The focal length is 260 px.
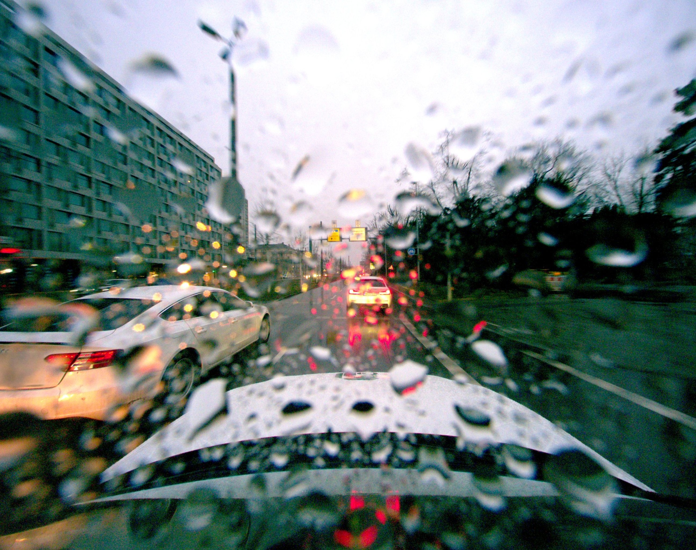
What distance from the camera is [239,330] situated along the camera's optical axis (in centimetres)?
457

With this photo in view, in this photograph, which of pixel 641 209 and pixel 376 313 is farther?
pixel 641 209

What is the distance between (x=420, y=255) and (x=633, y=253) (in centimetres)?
2946

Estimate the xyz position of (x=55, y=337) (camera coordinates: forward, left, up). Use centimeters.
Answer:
(204, 232, -50)

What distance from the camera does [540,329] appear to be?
7.20 m

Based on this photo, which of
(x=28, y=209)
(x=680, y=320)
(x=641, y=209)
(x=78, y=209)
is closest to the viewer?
(x=680, y=320)

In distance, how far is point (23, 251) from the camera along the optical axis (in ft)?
43.6

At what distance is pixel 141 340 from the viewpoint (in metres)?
2.58

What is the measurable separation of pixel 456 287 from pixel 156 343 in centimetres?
1604

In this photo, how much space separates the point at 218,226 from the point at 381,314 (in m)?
6.54

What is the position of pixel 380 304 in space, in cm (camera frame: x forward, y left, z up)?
(979, -105, -115)

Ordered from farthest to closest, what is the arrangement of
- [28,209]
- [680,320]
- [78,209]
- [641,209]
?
[78,209], [641,209], [28,209], [680,320]

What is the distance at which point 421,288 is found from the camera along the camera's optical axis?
18.0 metres

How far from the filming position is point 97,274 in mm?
7518

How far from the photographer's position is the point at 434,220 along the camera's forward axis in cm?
2220

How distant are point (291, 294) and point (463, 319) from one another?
43.0 ft

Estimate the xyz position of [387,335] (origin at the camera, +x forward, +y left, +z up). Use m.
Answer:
(9.66, -1.27, -2.26)

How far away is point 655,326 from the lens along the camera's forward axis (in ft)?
22.8

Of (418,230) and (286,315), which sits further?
(418,230)

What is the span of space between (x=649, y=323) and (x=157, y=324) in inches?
448

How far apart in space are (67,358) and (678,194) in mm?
42601

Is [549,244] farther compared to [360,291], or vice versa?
[549,244]

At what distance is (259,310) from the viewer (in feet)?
17.5
